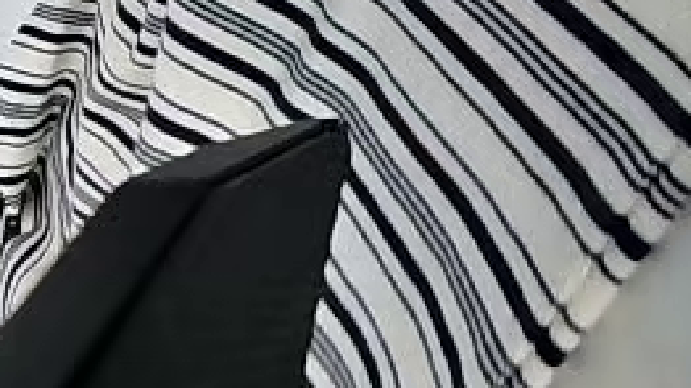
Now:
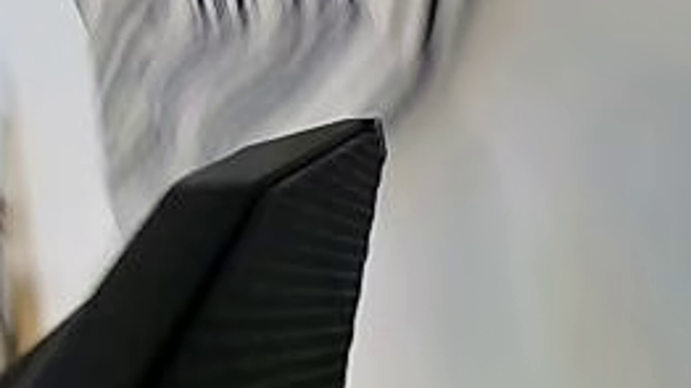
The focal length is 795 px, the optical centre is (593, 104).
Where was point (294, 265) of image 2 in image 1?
on the gripper
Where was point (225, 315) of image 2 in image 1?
on the gripper
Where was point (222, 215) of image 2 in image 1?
on the gripper
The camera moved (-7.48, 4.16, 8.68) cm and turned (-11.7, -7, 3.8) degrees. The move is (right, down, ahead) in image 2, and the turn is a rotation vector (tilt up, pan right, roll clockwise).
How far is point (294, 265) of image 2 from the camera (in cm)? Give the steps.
In image 1: it moves with the camera, so can't triangulate
Depth by eye: about 7.3 cm
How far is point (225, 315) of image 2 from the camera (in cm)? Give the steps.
In image 1: it moves with the camera, so can't triangulate
Depth by eye: about 6.1 cm
